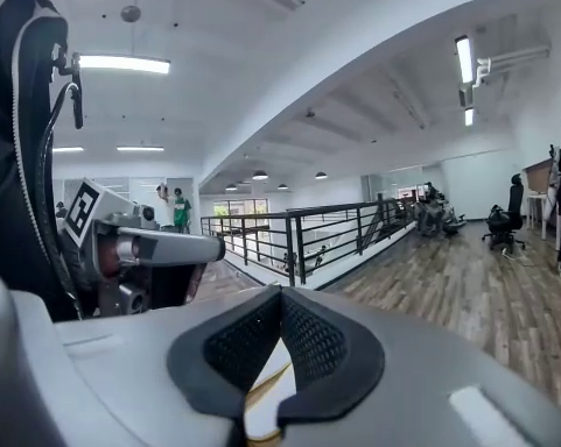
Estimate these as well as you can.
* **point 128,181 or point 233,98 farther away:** point 128,181
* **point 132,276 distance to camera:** 0.16 metres
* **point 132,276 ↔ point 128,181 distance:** 6.05 metres
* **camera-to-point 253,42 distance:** 1.80 metres
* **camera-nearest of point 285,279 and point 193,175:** point 285,279
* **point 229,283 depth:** 2.61 metres
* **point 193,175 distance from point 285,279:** 4.67 metres
